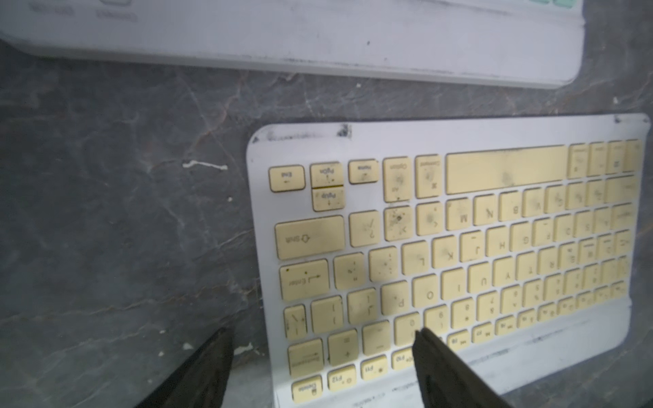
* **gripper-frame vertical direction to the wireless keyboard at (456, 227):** up
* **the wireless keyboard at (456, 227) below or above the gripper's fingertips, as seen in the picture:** above
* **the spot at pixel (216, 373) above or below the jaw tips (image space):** below
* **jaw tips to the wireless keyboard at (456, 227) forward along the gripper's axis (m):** 0.037
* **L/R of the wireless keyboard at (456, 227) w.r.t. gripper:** right
